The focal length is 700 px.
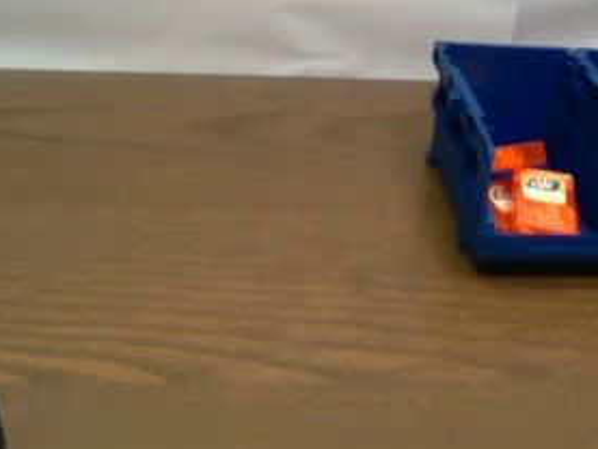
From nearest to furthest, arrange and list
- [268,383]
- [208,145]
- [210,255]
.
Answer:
[268,383] < [210,255] < [208,145]

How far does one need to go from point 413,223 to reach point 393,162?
0.076m

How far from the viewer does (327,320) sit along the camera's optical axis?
366 millimetres

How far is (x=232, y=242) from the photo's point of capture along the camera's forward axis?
0.416 m

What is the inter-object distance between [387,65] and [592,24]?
18.1cm

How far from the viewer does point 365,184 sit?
1.560 ft

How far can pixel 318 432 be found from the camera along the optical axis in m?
0.307

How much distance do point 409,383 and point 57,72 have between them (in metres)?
0.433

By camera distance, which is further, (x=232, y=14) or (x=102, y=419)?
(x=232, y=14)

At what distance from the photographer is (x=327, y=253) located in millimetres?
412

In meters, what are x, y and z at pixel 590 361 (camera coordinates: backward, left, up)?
(-0.346, -0.145, -0.068)

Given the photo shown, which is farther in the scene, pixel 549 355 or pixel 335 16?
pixel 335 16

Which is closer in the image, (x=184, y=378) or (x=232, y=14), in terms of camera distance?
(x=184, y=378)

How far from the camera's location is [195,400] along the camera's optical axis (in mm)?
320

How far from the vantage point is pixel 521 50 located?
47.1 centimetres

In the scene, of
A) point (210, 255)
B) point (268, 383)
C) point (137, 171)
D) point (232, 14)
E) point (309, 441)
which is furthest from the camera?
point (232, 14)

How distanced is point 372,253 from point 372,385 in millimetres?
101

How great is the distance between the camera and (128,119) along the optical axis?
0.540 metres

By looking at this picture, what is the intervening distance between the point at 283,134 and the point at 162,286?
0.189 m

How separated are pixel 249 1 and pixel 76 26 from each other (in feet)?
0.485

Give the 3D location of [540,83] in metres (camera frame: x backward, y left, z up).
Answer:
(-0.483, -0.171, 0.100)

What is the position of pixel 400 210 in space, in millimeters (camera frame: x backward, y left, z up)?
(-451, -66, 10)

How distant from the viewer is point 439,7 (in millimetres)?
577
